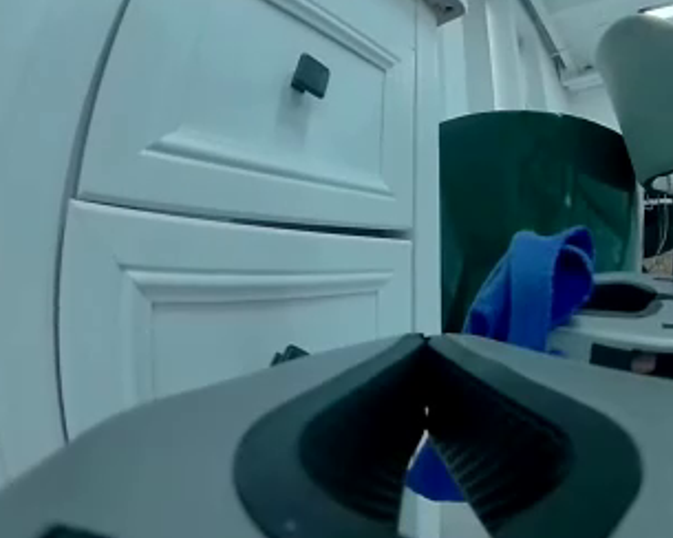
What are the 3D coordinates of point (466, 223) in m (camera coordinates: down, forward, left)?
(-0.098, 0.726, -0.298)

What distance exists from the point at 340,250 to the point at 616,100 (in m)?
0.569

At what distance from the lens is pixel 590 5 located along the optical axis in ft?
6.158

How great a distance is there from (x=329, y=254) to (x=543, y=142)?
55.5 cm

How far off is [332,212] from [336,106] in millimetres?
99

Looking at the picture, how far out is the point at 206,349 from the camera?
226mm

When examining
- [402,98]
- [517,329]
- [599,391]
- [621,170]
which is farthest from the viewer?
[621,170]

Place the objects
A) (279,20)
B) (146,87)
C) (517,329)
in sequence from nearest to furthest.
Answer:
(517,329) → (146,87) → (279,20)

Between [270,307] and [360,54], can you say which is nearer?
[270,307]

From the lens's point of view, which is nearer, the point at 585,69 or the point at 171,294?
the point at 171,294

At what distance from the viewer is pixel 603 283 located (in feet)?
0.596

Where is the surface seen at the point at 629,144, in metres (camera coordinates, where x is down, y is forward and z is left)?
(-0.202, 0.419, -0.523)

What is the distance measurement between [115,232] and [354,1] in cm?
29.6

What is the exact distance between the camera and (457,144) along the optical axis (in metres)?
0.653

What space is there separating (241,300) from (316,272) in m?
0.064

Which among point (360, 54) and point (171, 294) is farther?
point (360, 54)

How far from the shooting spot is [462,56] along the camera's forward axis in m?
1.392

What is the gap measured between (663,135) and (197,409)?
2.085 feet

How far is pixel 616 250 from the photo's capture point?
0.606 m

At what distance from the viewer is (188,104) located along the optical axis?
0.198 m

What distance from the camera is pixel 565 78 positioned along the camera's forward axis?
9.915ft

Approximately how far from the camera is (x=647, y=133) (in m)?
0.363

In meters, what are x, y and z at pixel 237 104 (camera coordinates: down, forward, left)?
(-0.113, 0.221, 0.076)
